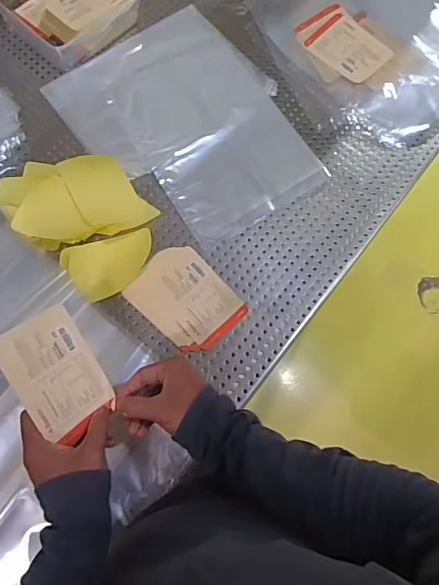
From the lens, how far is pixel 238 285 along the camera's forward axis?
65.3 cm

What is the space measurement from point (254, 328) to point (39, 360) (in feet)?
0.935

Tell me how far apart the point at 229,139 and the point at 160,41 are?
0.226 meters

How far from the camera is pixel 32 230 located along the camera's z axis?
0.631 metres

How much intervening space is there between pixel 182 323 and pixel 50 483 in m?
0.262

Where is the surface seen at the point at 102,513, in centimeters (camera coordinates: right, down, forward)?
(-10.7, 19.7, 43.8)

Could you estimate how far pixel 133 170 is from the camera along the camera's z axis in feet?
2.196

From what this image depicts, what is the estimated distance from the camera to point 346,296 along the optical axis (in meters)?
1.498

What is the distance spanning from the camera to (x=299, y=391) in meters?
1.424

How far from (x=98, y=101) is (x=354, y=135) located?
16.25 inches

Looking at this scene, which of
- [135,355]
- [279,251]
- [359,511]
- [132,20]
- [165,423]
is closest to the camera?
[359,511]

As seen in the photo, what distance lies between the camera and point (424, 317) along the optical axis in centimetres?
154.6

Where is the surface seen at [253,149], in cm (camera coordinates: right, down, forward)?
(5.3, -22.6, 70.4)

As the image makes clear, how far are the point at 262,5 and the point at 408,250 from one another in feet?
3.342

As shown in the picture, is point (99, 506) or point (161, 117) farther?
point (161, 117)

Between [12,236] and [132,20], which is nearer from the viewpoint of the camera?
[12,236]

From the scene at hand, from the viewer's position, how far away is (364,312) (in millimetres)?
1504

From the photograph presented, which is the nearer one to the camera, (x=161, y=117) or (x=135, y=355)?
(x=135, y=355)

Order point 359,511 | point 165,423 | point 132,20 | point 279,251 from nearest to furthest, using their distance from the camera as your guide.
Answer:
point 359,511
point 165,423
point 279,251
point 132,20

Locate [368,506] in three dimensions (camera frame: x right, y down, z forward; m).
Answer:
(0.122, 0.173, 0.408)

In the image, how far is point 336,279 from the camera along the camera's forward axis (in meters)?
0.669

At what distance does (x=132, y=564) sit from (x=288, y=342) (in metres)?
0.319

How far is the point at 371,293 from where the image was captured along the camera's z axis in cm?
151.2
